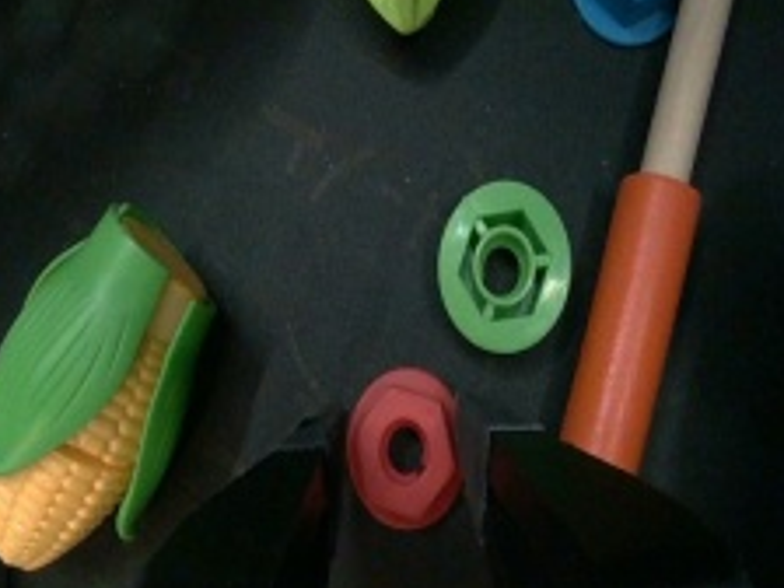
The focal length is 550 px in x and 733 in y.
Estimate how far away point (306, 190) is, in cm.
15.8
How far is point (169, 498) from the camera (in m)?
0.16
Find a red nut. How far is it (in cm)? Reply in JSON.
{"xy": [400, 442], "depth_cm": 14.9}
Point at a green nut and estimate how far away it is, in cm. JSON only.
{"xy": [502, 250], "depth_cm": 14.5}
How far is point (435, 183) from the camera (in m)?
0.15
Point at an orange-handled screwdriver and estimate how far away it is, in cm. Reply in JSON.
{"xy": [621, 365], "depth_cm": 13.2}
